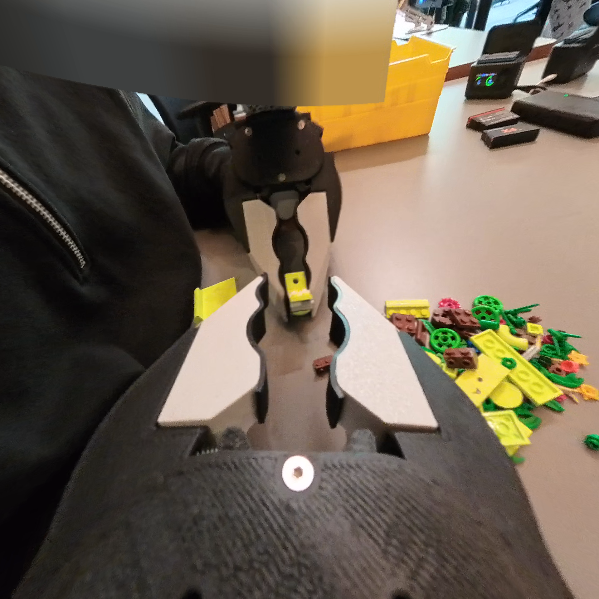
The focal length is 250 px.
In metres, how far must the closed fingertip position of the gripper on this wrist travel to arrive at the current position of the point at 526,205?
0.274

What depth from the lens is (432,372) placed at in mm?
76

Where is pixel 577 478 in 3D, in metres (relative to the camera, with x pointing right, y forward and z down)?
(0.139, 0.126, 0.090)

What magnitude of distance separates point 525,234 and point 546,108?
26.9 cm

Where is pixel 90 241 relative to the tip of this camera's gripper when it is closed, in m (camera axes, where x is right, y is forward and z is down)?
(-0.156, 0.036, -0.029)

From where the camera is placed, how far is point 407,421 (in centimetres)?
6.3

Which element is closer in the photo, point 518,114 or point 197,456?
point 197,456

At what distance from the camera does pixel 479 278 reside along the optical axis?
214 millimetres

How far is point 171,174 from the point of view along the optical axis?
31.6 cm

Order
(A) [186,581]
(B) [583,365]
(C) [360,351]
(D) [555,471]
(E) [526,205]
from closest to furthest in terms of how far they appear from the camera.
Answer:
1. (A) [186,581]
2. (C) [360,351]
3. (D) [555,471]
4. (B) [583,365]
5. (E) [526,205]

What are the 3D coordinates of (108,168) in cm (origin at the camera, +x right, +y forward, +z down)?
(-16.0, 21.0, -10.9)

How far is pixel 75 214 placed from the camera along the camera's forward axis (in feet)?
0.581

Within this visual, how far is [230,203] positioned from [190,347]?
0.491 feet

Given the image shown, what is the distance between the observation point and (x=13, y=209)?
136 mm

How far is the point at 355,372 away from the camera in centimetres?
7.6

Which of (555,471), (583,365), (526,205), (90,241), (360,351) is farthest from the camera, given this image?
(526,205)

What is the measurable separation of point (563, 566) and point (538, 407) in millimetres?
70

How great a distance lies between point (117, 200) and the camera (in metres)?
0.210

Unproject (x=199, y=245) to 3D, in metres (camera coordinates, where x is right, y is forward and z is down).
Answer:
(-0.132, 0.330, -0.071)

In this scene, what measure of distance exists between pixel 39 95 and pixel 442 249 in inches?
13.23

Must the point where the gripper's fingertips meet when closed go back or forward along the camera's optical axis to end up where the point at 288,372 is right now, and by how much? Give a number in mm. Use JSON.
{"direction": "forward", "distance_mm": 39}

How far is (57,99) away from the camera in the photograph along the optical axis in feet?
0.597

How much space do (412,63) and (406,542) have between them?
0.485 meters

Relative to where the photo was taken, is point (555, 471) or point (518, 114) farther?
point (518, 114)

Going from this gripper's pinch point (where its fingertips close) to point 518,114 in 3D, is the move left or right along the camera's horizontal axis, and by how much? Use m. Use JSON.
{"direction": "right", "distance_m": 0.337}

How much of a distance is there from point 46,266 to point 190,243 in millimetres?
135
